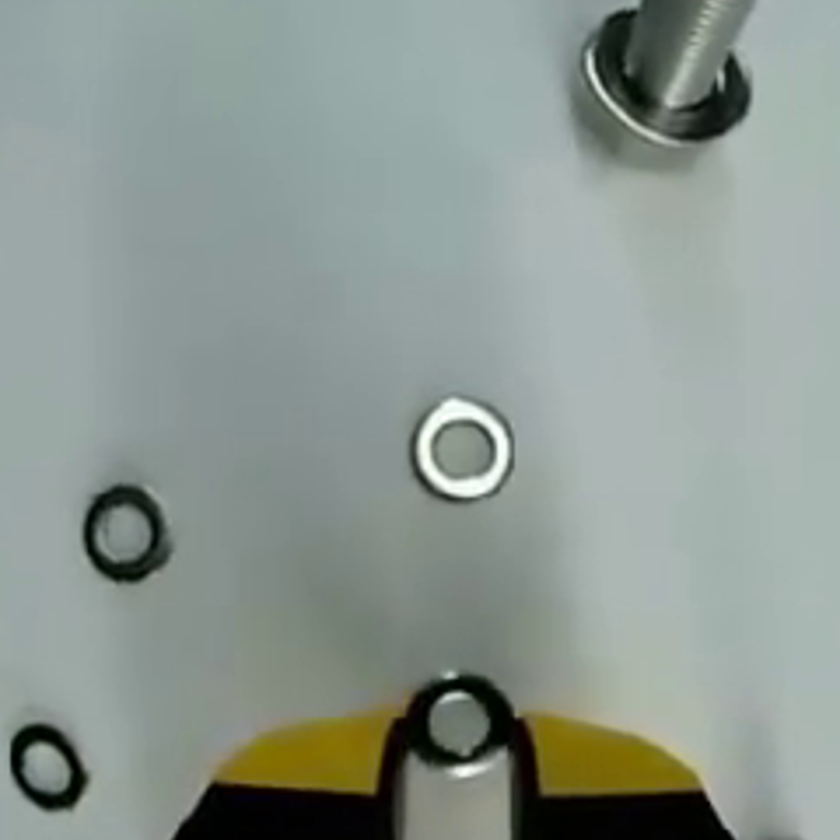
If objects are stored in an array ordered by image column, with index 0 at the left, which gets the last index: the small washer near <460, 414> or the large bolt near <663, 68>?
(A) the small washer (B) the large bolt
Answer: B
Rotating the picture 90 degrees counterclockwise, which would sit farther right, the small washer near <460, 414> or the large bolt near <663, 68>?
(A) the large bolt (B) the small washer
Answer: B
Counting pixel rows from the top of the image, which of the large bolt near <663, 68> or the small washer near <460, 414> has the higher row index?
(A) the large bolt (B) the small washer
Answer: B
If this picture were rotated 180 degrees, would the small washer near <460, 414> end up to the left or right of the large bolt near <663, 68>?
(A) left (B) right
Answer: B
